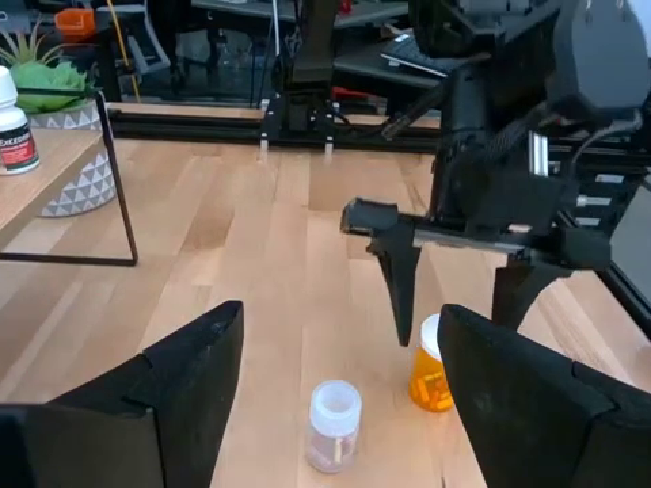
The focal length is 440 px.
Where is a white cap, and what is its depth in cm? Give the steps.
Location: (337, 404)
Endpoints: (335, 380), (335, 437)
Size in the image = 437 - 380 = 57 px
True size ≈ 3.4 cm
Distance from the camera = focal length × true size / size in the image = 440 × 3.4 / 57 = 26.2 cm
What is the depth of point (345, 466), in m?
0.301
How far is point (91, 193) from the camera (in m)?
0.539
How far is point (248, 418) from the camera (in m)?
0.335
